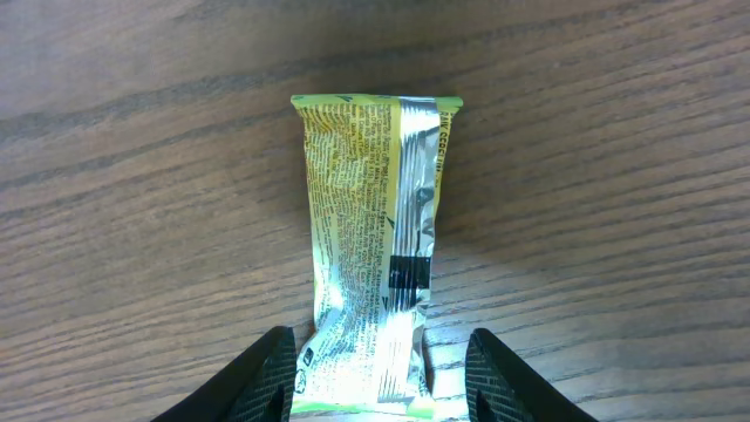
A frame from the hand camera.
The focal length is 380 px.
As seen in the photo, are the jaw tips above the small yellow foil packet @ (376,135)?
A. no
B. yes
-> A. no
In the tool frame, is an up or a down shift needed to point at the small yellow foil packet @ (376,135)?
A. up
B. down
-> A. up
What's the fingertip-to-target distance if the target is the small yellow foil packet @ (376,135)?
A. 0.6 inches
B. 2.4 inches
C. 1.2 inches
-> B. 2.4 inches
